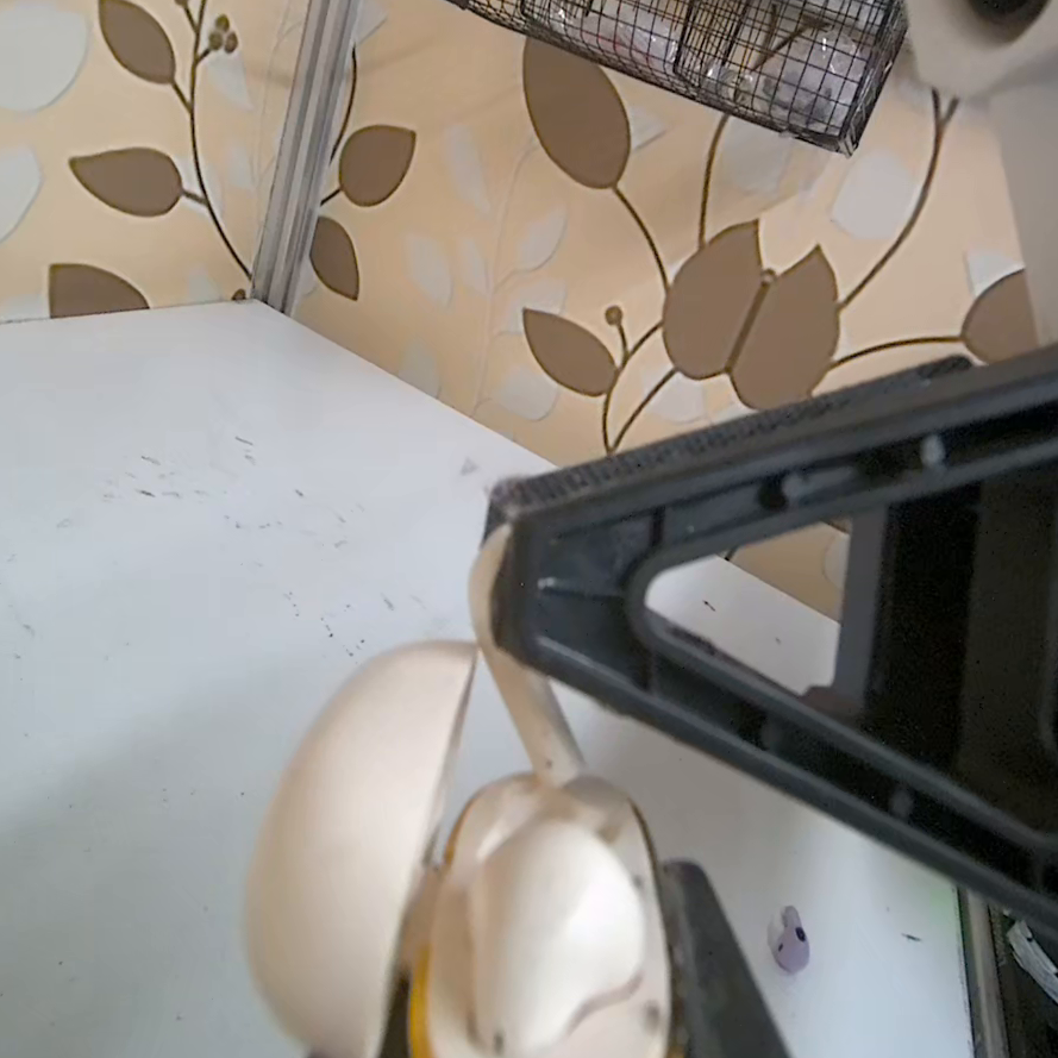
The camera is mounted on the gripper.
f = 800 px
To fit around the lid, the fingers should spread 1.5cm.
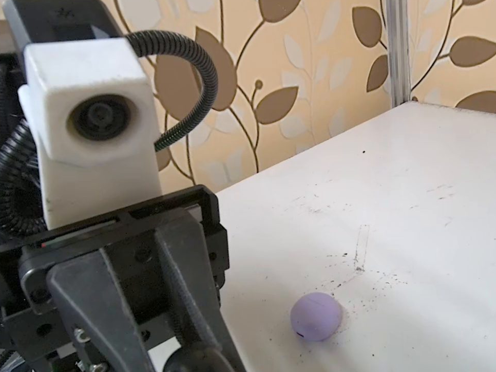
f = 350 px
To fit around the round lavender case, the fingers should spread 4.9cm.
